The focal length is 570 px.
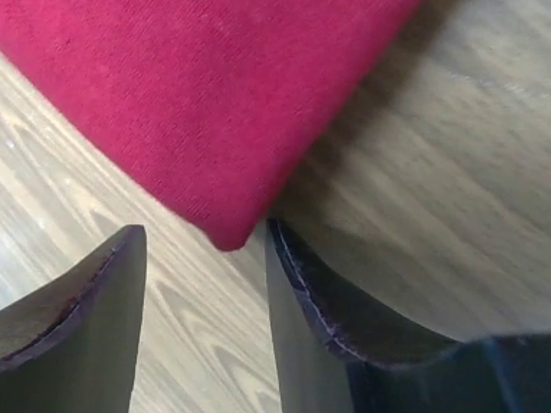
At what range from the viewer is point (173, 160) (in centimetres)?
13.2

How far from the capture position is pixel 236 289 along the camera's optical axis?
0.177 metres

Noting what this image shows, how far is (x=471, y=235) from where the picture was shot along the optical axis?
0.390 feet

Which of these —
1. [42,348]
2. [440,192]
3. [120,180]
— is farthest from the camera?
[120,180]

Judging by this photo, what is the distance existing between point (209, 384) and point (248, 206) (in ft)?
0.373

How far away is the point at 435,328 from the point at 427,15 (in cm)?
7.3

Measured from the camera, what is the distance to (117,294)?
106mm

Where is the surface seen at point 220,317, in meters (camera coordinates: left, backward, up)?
(0.018, -0.191, -0.036)

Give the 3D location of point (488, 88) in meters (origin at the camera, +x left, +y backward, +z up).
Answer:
(-0.037, -0.101, 0.021)

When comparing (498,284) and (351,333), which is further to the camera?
(498,284)

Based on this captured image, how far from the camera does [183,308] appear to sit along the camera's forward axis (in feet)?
0.663

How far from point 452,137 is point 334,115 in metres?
0.022

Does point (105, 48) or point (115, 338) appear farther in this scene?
point (105, 48)

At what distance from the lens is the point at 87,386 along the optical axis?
0.086 metres

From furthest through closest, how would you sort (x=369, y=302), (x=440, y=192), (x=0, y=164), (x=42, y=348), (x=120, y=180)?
(x=0, y=164) > (x=120, y=180) > (x=440, y=192) > (x=369, y=302) > (x=42, y=348)

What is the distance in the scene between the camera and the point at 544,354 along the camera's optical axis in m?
0.035

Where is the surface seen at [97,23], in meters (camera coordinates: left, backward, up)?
(0.041, -0.125, 0.042)

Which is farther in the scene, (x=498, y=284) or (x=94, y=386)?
(x=498, y=284)

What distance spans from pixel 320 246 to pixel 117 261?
0.177 feet

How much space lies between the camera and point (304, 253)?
119mm

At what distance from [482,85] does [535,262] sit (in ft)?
0.121

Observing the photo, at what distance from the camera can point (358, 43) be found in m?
0.099
